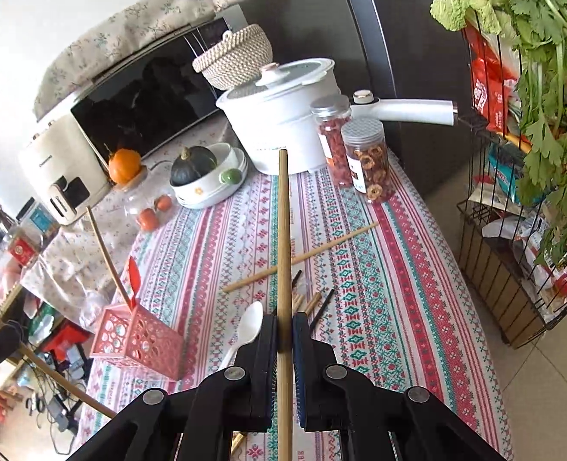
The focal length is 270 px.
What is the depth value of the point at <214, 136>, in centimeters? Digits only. 72
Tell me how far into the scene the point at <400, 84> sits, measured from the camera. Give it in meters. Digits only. 0.48
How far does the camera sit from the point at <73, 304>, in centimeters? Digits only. 69
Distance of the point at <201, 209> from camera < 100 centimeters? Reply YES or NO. YES
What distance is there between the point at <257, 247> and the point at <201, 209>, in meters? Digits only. 0.20
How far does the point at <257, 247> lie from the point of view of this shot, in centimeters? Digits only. 41
